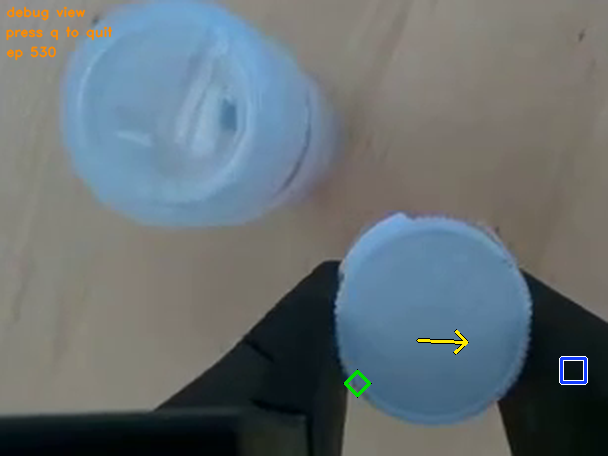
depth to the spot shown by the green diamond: 3 inches
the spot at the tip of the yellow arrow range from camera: 3 inches
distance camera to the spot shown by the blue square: 3 inches
